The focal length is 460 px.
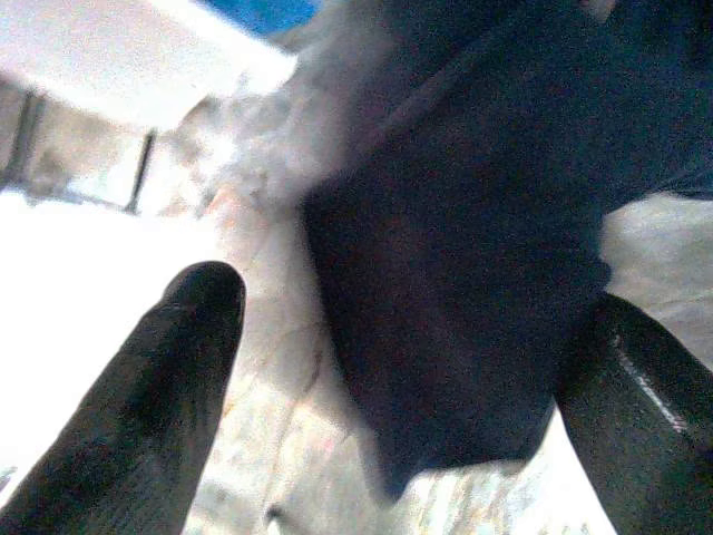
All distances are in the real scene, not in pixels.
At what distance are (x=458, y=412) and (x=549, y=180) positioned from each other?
0.05m

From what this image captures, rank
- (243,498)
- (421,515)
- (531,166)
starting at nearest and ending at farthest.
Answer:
1. (531,166)
2. (421,515)
3. (243,498)

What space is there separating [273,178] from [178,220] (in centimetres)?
31.2

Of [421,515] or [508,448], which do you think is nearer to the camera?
[508,448]

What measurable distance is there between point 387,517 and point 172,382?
2.753 ft

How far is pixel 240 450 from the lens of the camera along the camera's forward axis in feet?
3.07

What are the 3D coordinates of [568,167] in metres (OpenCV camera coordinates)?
(0.041, -0.019, 0.088)

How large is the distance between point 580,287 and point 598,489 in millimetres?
35

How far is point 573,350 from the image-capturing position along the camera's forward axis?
8.0 centimetres

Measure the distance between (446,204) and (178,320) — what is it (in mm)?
53

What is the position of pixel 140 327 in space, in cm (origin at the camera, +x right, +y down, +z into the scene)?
(-3.7, 1.0, 7.5)

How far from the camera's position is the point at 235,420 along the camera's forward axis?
95.2cm

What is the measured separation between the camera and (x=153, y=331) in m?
0.07

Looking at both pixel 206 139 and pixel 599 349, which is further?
pixel 206 139

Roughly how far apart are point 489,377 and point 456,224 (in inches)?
1.19

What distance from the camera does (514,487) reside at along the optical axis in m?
0.71

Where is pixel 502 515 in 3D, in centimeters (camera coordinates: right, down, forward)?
(22.7, 39.5, 71.2)

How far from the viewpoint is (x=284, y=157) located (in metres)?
0.97

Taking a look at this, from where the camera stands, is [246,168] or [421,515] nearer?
[421,515]

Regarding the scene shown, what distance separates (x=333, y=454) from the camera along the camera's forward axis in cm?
83.8

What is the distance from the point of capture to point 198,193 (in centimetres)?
109.8

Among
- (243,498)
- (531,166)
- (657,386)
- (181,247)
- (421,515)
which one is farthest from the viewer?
(181,247)

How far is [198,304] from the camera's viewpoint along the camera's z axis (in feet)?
0.26
